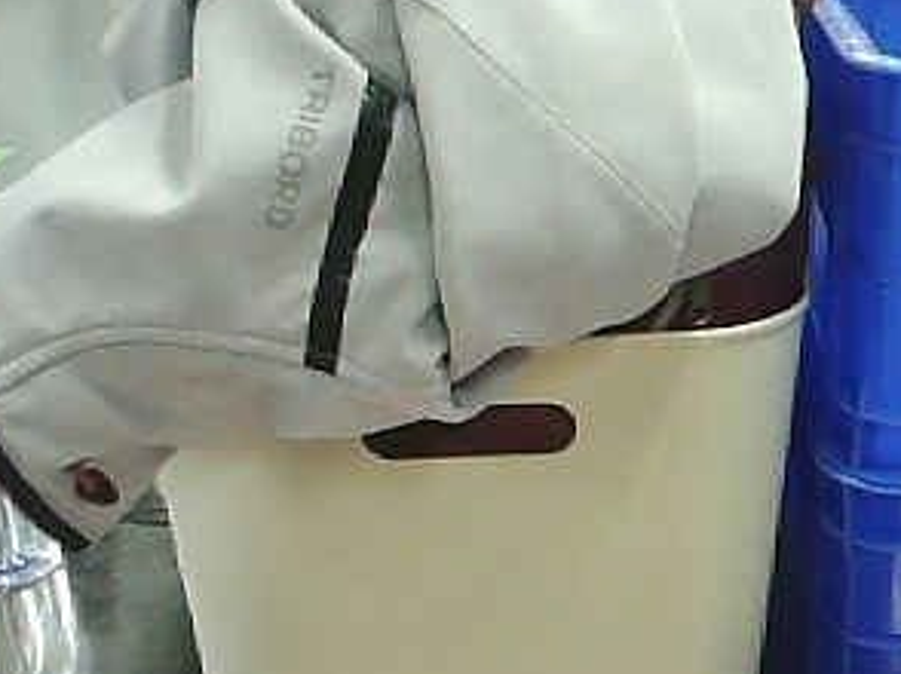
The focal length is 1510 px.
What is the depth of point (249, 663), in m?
0.589
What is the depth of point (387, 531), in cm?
56.1
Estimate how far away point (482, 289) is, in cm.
43.0
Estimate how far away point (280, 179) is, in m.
0.412
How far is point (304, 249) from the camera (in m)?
0.425
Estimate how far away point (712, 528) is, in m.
0.574
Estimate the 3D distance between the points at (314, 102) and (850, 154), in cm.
21.6
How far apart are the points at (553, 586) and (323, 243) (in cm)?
19.7
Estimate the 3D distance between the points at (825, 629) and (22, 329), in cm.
34.8
